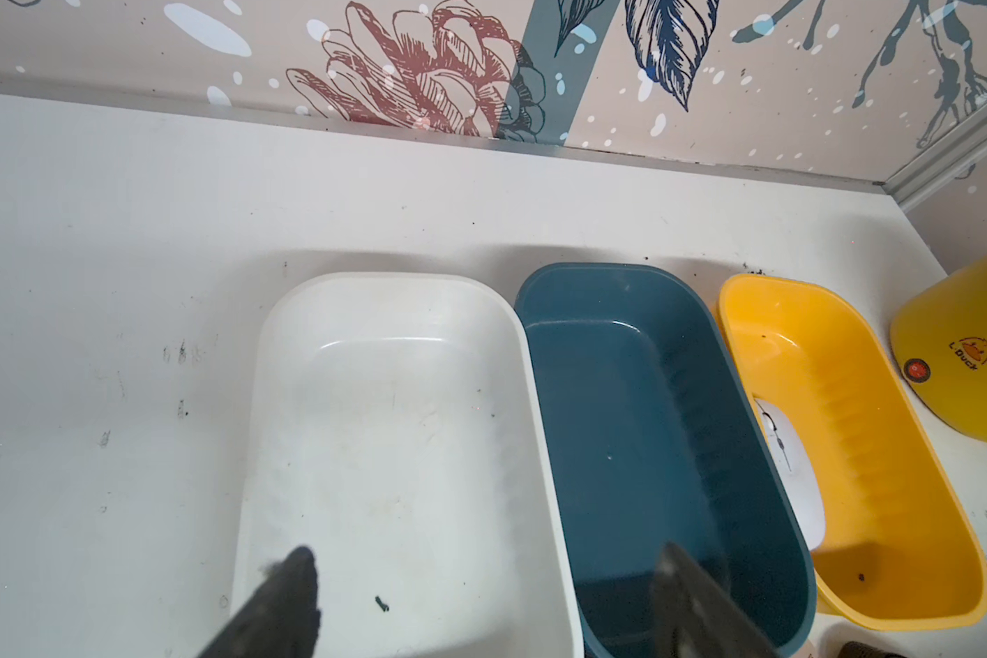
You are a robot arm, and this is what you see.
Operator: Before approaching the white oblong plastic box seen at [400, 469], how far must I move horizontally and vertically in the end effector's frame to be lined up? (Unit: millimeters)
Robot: 55 mm to the left, 148 mm down
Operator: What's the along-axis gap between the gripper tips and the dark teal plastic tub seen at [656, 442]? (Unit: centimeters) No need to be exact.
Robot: 22 cm
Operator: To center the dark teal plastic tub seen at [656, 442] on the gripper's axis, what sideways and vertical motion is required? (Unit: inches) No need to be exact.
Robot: 5 in to the right, 7 in down
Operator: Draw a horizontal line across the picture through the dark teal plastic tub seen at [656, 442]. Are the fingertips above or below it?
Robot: below
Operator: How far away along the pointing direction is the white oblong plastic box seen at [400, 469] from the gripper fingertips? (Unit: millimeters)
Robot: 169 mm
